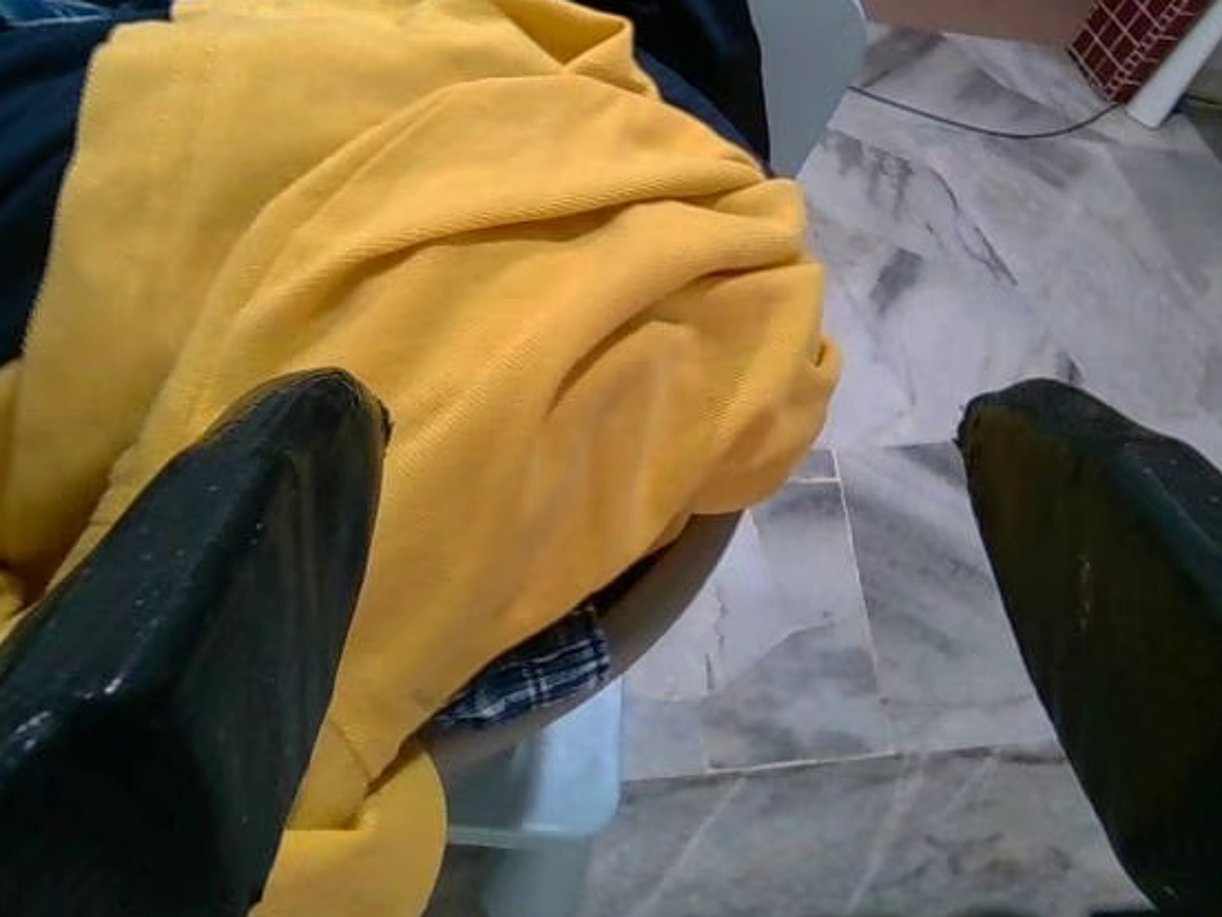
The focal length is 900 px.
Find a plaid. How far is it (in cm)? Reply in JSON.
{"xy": [563, 661], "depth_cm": 23.6}
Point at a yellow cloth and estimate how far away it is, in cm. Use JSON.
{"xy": [439, 196], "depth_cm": 19.8}
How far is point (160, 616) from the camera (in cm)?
5.9
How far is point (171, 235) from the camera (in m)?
0.184
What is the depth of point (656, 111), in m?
0.254
